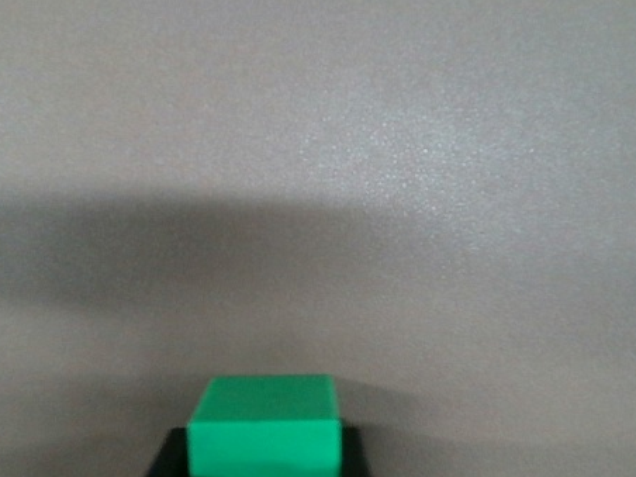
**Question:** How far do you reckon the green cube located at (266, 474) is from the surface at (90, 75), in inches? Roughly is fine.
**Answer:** roughly 4 inches

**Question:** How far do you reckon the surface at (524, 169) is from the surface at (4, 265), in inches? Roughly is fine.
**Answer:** roughly 6 inches

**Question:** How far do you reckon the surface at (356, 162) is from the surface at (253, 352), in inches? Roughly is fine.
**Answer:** roughly 2 inches

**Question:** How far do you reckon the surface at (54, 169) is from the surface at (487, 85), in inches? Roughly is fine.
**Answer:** roughly 5 inches

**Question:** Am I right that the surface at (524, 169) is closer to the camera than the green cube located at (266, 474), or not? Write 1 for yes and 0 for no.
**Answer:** 0

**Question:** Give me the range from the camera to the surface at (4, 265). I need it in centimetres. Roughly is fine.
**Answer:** 15 centimetres.

